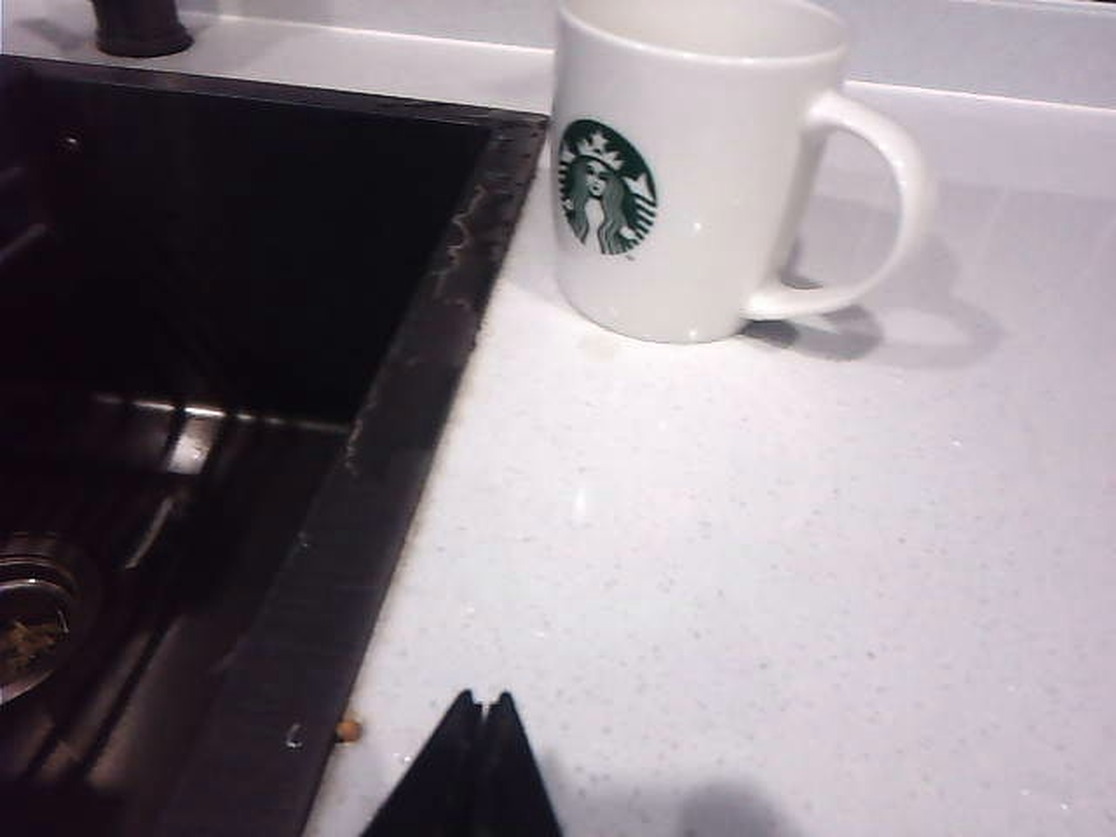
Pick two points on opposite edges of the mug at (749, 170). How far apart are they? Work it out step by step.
Real size ~ 10.8 cm
Endpoints: (551, 170), (928, 170)
Apparent size = 928 - 551 = 377 px
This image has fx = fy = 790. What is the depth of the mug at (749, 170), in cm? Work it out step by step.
Distance from the camera = focal length * real size / apparent size = 790 * 10.8 / 377 = 22.6 cm
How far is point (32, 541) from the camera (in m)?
0.424
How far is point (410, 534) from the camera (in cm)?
19.4
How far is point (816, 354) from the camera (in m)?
0.264
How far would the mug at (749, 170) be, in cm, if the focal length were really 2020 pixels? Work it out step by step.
Distance from the camera = focal length * real size / apparent size = 2020 * 10.8 / 377 = 57.9 cm
